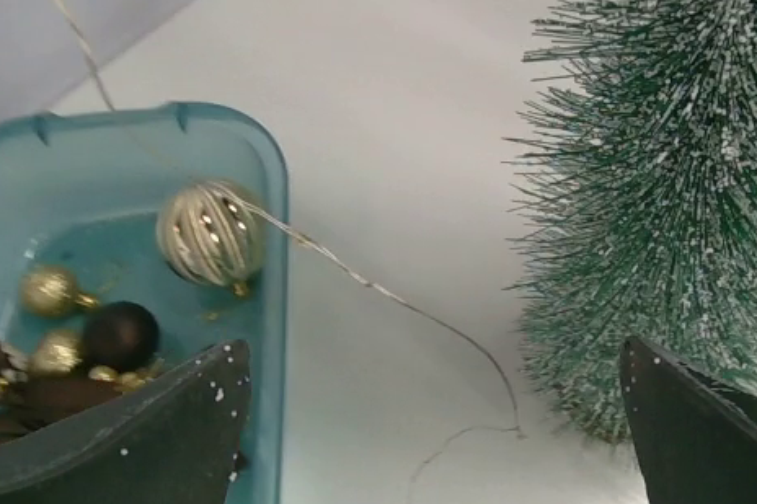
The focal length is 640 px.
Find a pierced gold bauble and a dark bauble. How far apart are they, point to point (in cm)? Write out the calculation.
Pierced gold bauble: at (49, 289), depth ≈ 43.5 cm
Dark bauble: at (121, 330), depth ≈ 40.8 cm
Offset in the image plane ≈ 6.9 cm
Depth offset = 43.5 - 40.8 = 2.7 cm
Distance = sqrt(offset in the image plane^2 + depth offset^2) = sqrt(6.9^2 + 2.7^2) = 7.4 cm
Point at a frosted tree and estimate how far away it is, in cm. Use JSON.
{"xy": [731, 53], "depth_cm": 15.4}
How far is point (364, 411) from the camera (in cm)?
42.0
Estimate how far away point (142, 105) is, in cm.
55.4
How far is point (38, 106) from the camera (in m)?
0.568
